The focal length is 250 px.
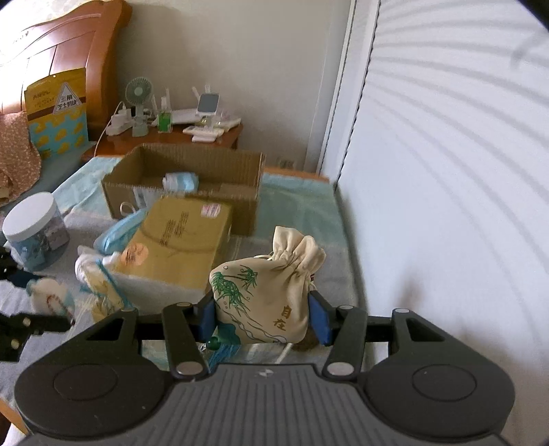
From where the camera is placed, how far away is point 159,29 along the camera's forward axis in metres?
0.70

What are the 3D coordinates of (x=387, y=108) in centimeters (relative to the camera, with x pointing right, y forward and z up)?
(16.6, 29.2, 17.5)

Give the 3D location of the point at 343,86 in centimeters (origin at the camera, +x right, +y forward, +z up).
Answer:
(25.0, 70.8, 48.9)

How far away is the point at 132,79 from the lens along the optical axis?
83.1 cm

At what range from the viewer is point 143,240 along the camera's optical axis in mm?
238

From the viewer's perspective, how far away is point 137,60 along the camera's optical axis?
0.78 m

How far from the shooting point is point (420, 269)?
0.20 m

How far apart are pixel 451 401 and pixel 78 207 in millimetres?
502

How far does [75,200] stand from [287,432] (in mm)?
503

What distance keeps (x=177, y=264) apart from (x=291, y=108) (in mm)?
881

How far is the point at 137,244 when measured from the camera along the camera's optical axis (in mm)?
232

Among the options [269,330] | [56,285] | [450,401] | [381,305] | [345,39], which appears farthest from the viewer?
[345,39]

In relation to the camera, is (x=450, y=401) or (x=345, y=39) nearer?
(x=450, y=401)

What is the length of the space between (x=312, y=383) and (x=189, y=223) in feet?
0.78

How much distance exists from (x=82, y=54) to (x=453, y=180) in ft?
3.94

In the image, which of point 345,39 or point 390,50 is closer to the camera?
point 390,50

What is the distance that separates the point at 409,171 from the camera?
0.23 m

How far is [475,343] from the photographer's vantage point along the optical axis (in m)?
0.11

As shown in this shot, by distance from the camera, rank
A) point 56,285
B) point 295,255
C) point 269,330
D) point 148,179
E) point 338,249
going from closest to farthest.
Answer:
point 269,330 → point 295,255 → point 56,285 → point 338,249 → point 148,179

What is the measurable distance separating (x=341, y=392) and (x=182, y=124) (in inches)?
38.52

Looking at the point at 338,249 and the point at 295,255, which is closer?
the point at 295,255

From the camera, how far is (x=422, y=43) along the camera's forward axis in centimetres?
18.3

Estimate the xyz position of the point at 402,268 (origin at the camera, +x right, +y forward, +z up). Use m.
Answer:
(0.134, 0.226, -0.033)
